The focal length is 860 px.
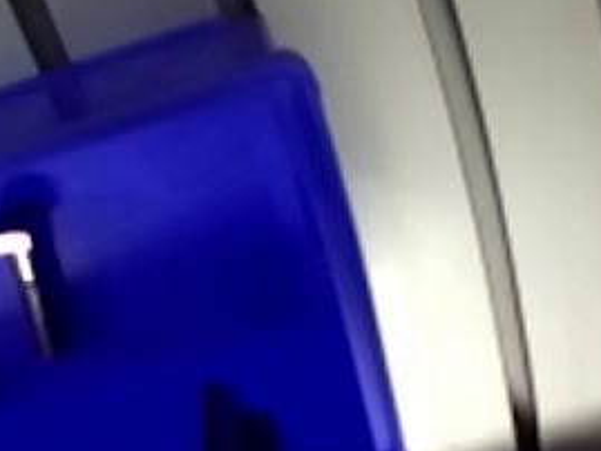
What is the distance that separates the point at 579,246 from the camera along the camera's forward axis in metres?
0.253

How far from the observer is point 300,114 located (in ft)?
0.496

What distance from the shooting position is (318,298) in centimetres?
24.7

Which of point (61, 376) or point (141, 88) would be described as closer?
point (141, 88)

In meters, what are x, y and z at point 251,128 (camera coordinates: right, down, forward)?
(-0.013, -0.026, 0.228)

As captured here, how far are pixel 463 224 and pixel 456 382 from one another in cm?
5.5

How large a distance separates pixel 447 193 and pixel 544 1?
0.201 feet

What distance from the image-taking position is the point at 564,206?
247 mm

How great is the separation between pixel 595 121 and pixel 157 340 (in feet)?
0.472

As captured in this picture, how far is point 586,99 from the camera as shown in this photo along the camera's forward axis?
234 mm

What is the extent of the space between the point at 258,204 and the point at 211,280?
27mm

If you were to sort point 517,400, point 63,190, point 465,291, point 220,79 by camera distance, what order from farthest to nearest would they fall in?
point 517,400 > point 465,291 > point 63,190 > point 220,79

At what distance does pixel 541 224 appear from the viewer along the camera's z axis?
24.9 cm

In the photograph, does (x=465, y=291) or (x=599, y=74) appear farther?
(x=465, y=291)

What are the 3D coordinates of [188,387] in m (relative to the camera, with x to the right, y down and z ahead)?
(-0.031, 0.045, 0.235)

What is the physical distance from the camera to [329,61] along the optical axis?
224mm

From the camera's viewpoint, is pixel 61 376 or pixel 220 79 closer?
pixel 220 79

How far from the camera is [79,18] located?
213mm

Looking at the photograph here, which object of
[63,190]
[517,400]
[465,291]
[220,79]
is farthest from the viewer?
[517,400]

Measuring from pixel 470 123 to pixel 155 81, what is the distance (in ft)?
0.345

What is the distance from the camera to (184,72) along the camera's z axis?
168 mm

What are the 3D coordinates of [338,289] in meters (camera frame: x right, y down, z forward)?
(0.008, 0.013, 0.171)

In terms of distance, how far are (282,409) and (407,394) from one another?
65 mm
